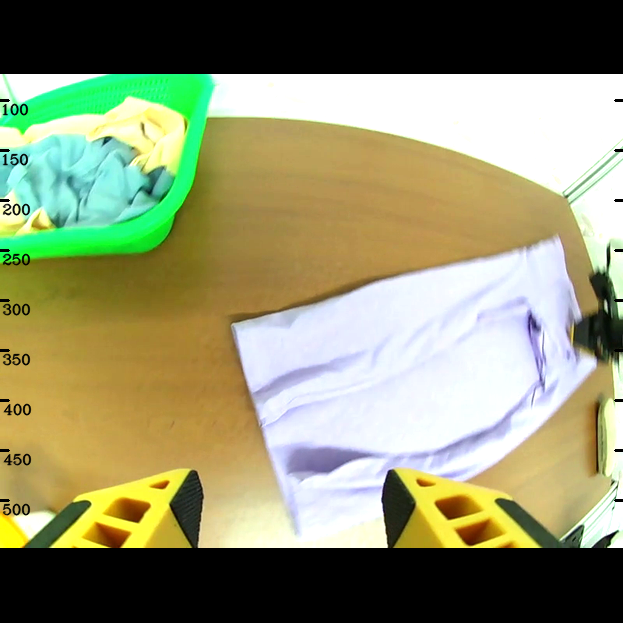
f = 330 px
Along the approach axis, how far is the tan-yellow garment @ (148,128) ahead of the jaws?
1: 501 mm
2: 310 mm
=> 2
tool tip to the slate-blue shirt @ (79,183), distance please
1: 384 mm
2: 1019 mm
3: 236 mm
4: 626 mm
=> 1
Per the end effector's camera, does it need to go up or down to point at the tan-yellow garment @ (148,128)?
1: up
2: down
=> 1
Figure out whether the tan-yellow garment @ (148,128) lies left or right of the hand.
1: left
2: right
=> 1
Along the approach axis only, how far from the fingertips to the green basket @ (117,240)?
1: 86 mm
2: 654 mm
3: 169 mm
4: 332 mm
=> 3
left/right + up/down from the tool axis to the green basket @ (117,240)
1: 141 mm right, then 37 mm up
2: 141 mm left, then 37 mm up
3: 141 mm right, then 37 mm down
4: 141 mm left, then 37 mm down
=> 2
